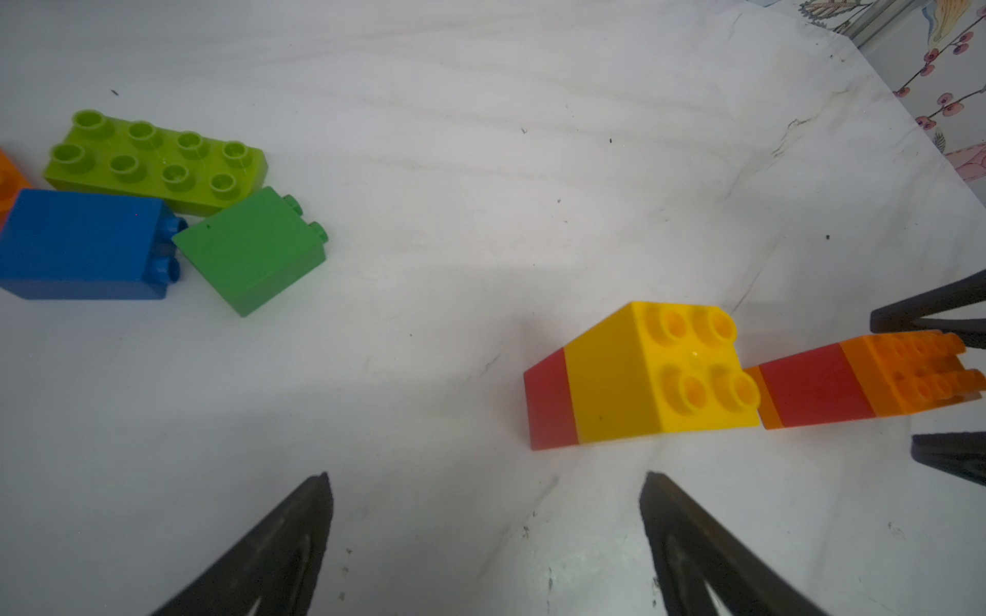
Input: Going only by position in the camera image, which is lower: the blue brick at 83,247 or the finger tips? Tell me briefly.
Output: In the camera image, the finger tips appear lower than the blue brick at 83,247.
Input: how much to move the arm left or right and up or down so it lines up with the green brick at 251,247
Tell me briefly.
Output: Shift 8.8 centimetres left and 4.7 centimetres up.
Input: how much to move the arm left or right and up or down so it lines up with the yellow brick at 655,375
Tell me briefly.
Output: Shift 4.1 centimetres right and 3.4 centimetres up.
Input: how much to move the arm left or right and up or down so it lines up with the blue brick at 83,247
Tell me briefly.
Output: Shift 13.2 centimetres left and 5.2 centimetres up.
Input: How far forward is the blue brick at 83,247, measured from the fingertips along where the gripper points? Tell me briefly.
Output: Looks like 4.5 centimetres.
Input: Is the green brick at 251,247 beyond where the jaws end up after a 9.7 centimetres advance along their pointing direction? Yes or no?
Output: No.
